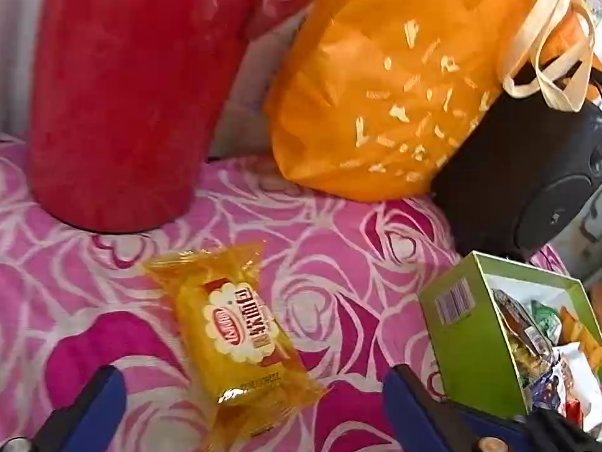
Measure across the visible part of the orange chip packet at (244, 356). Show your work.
Physical span ≈ 9.8 cm
Opposite edges: (205, 250), (270, 427)
Span in the image = sqrt((270 - 205)^2 + (427 - 250)^2) = 189 px
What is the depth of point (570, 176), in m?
0.27
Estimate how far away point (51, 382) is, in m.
0.16
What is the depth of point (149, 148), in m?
0.21
